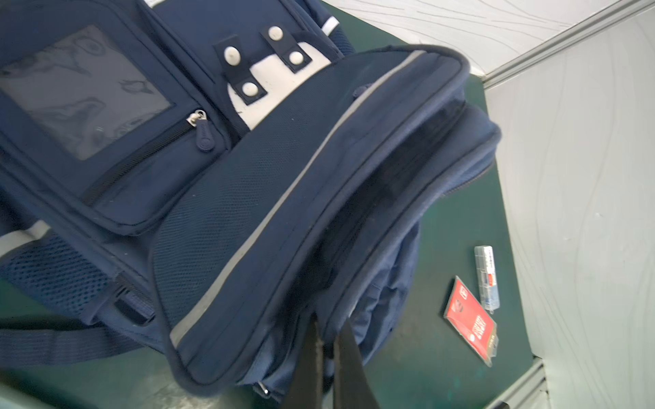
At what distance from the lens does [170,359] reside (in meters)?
0.103

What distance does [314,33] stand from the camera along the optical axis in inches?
11.04

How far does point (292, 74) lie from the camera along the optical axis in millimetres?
253

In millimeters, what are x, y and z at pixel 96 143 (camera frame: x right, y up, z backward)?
(-191, 42, -190)

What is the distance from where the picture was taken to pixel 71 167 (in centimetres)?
18.1

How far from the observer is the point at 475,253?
1.703ft

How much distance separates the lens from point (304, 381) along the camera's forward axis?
61mm

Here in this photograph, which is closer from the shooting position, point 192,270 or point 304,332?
point 304,332

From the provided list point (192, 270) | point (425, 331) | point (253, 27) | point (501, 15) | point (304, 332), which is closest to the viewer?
point (304, 332)

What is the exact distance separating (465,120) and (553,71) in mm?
750

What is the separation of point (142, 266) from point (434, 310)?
1.478 feet

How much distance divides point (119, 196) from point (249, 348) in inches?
7.20

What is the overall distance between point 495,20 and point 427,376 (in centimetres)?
68.1

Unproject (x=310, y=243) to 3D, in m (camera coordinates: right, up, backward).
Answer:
(-0.006, -0.017, -0.094)

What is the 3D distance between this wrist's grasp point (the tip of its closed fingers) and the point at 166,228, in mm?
138

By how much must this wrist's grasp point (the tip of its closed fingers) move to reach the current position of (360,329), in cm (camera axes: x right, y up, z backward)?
(3.0, -4.8, -9.1)

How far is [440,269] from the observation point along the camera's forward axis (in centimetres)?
45.1

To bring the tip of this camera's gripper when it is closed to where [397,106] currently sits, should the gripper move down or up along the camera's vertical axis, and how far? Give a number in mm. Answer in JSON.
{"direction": "up", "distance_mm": 89}

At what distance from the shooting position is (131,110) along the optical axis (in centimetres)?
20.4

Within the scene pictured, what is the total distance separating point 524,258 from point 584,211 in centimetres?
16.7

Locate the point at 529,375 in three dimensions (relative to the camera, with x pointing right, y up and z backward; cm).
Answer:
(49.4, -40.0, -55.2)

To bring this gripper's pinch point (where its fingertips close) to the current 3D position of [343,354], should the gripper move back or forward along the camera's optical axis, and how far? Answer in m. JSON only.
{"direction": "back", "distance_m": 0.023}

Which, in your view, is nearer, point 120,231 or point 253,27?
point 120,231

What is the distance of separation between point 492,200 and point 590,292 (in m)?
0.270

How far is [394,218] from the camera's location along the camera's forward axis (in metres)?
0.085

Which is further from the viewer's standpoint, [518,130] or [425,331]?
[518,130]

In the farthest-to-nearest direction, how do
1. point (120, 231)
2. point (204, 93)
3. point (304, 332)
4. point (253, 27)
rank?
point (253, 27) > point (204, 93) > point (120, 231) > point (304, 332)
